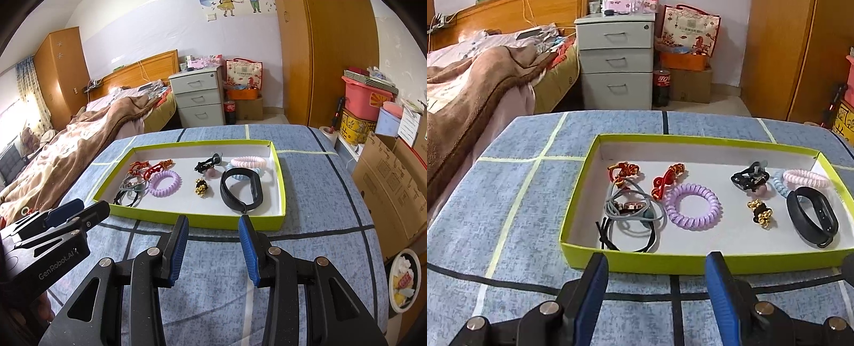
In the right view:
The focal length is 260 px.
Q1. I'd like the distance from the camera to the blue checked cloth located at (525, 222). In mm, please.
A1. It's about 223 millimetres away.

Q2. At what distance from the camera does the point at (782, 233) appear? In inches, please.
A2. The camera is 8.2 inches from the point at (782, 233).

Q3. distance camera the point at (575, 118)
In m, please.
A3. 0.379 metres.

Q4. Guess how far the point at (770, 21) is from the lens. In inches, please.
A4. About 40.7 inches.

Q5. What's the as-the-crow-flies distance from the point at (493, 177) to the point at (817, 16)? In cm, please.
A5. Close to 110.8 centimetres.

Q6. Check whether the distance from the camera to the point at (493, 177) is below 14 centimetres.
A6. no

